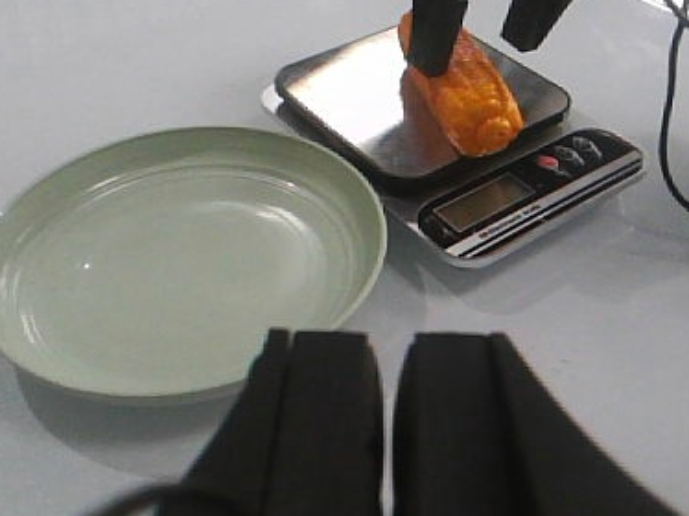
the surface at (651, 281) depth (from camera): 458 mm.
the surface at (616, 70) camera distance: 611 mm.
depth at the surface at (277, 166): 512 mm.
camera depth of the surface at (63, 373): 407 mm.
the surface at (54, 430)/the surface at (286, 225) closer to camera: The surface at (54, 430).
est. distance the surface at (616, 70) to the surface at (603, 389): 286 mm.
the surface at (603, 389) z-depth: 408 mm.
